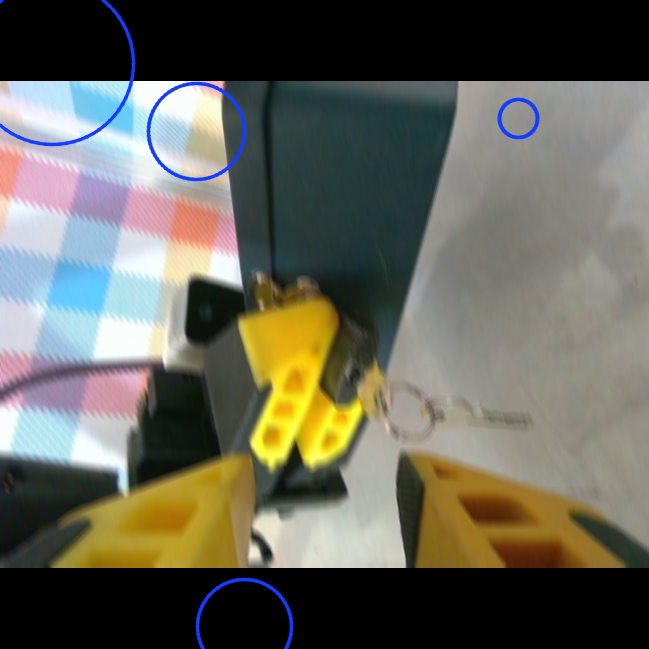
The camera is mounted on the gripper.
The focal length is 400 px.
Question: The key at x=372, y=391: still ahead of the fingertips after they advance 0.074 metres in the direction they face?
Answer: no

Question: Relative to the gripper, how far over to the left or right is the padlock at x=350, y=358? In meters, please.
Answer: right by 0.009 metres

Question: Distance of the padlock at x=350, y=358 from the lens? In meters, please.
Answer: 0.141 metres

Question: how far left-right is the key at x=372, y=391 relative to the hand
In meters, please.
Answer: right by 0.017 metres

